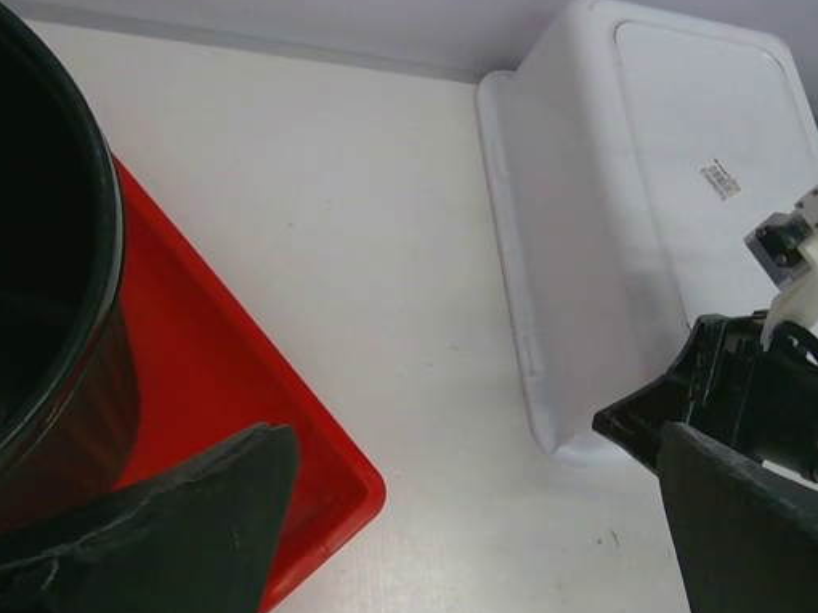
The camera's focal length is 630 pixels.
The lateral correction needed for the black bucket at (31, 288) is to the left.
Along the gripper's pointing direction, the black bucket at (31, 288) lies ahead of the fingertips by 8.9 in.
